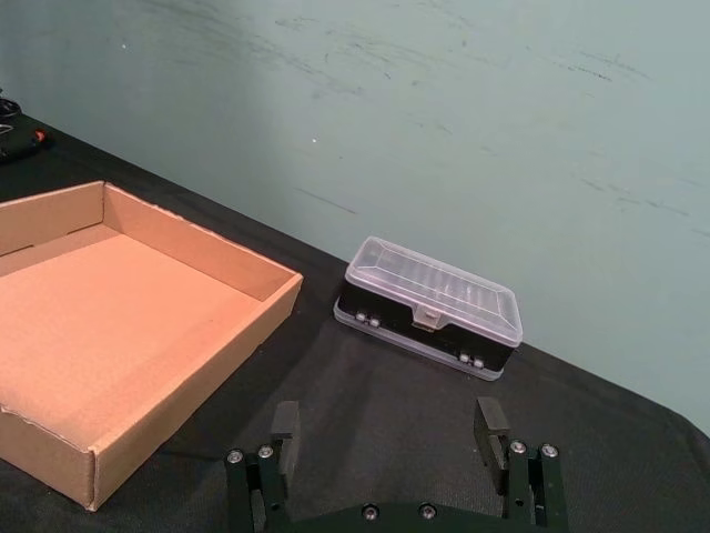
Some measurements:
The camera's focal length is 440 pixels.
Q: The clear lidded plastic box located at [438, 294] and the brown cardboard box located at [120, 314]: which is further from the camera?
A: The clear lidded plastic box is further away.
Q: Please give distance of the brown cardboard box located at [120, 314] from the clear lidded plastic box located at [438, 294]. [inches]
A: ~9.7 inches
